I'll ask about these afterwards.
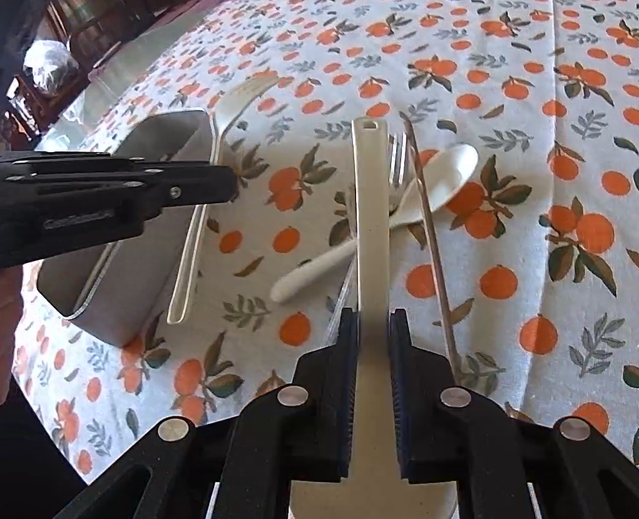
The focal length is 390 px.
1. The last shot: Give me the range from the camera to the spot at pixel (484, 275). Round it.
20 centimeters
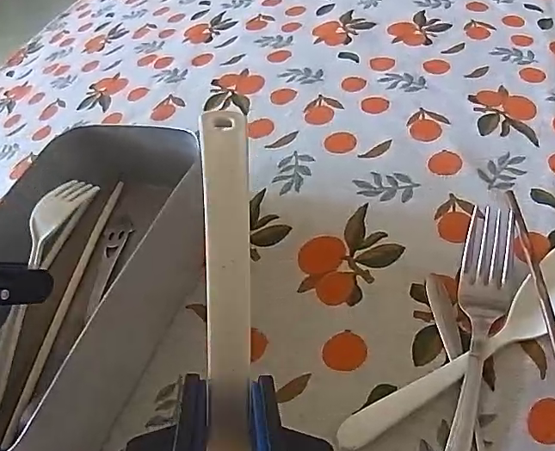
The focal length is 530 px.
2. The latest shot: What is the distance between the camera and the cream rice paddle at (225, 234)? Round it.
13 centimeters
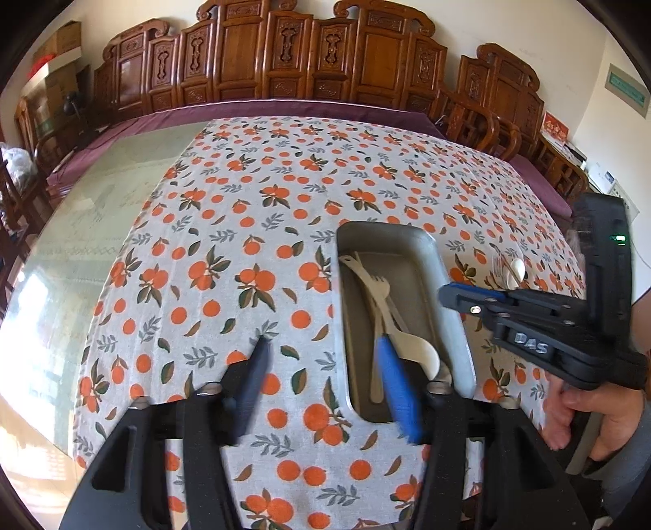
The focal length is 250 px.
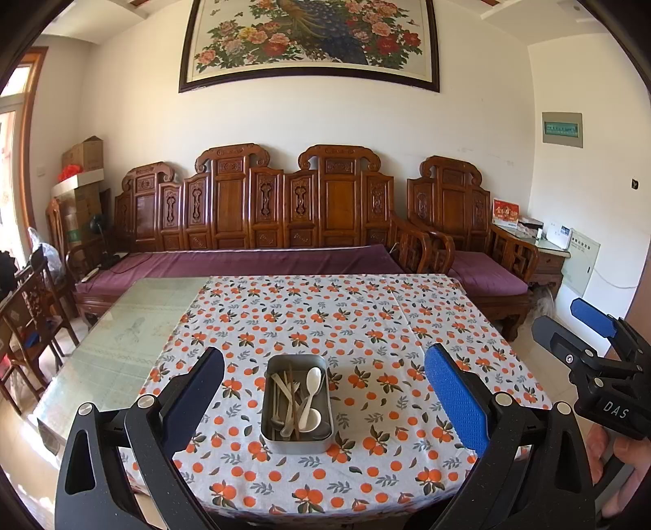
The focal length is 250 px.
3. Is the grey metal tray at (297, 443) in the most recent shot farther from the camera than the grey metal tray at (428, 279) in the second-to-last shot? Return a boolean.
true
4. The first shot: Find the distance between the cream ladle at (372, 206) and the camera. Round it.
13 centimeters
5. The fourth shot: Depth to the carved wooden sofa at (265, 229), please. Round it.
154 centimeters
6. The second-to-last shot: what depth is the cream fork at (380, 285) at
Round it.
27 centimeters
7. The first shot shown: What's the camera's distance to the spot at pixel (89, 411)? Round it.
26 centimeters
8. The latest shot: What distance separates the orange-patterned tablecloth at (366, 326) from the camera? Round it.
69 centimeters
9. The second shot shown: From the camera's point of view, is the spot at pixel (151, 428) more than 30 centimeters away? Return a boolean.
false
